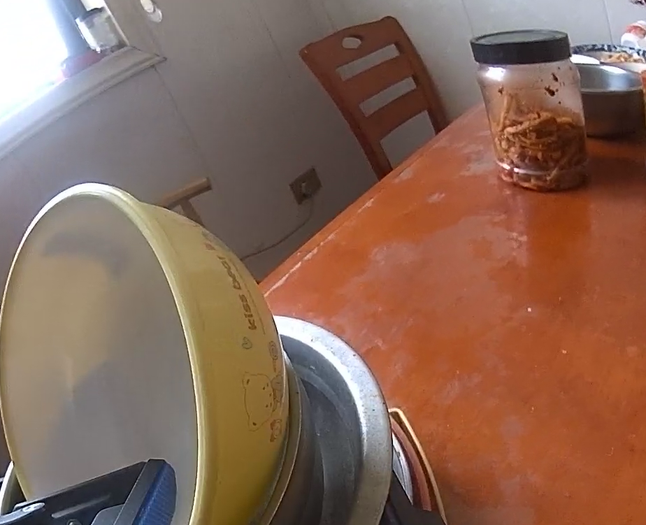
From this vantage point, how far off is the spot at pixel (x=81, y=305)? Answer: 5.3 inches
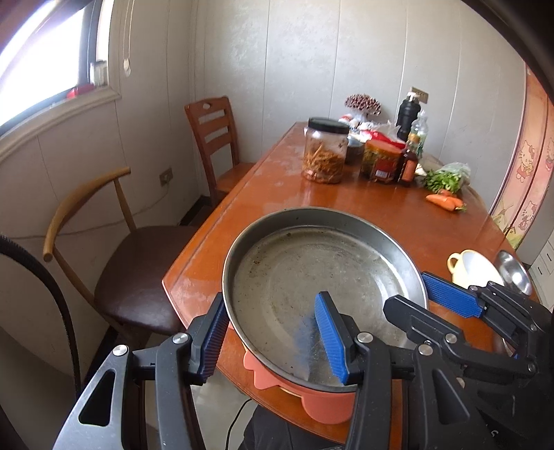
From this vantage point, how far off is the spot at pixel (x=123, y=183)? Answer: 30.2 inches
